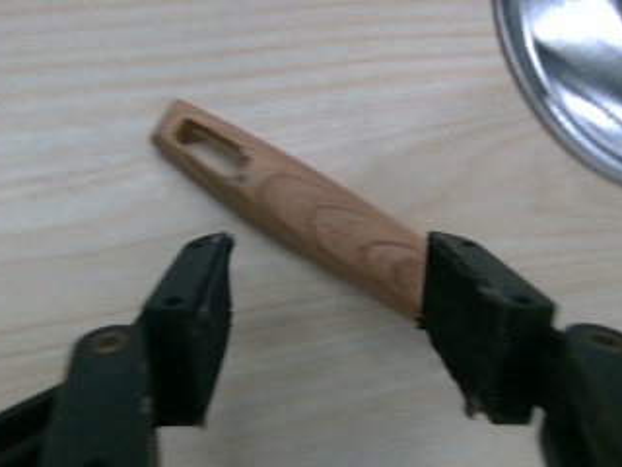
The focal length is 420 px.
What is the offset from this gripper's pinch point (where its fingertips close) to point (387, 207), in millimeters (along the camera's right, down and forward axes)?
(21, -17, 33)

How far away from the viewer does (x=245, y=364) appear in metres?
0.132

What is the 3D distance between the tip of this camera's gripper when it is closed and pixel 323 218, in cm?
1.2

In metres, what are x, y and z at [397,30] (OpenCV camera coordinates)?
(0.031, -0.073, 0.152)

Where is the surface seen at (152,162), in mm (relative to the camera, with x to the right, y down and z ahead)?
(-49, -22, 129)

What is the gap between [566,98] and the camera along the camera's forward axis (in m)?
0.165

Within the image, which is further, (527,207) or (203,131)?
(527,207)

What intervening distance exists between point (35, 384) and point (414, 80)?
15.6 cm

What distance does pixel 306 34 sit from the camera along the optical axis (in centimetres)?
14.4

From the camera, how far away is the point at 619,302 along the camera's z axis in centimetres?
16.5

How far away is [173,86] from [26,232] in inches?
2.46

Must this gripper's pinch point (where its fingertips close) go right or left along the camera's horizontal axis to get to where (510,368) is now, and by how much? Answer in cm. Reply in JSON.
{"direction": "right", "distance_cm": 2.9}

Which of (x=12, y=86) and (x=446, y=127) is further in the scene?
(x=446, y=127)

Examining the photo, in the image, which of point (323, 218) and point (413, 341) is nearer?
point (323, 218)

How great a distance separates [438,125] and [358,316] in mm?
74

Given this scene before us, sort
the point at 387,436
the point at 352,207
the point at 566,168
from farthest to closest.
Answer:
the point at 566,168, the point at 387,436, the point at 352,207

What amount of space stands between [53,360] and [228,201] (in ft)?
0.227

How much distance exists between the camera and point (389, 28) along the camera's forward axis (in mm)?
151

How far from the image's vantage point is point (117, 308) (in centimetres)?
12.5

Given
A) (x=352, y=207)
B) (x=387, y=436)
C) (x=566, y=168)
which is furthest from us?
(x=566, y=168)

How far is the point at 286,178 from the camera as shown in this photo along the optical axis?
4.85 inches

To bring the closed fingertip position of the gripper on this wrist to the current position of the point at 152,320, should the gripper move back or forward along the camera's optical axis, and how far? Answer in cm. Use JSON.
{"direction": "back", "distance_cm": 4.7}

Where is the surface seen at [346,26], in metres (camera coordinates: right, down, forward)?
(0.012, -0.072, 0.148)

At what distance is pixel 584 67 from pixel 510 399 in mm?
150

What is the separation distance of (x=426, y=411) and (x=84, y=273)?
0.119 meters

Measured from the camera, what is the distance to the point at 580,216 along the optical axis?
0.164 meters

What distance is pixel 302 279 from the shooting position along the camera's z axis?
0.138m
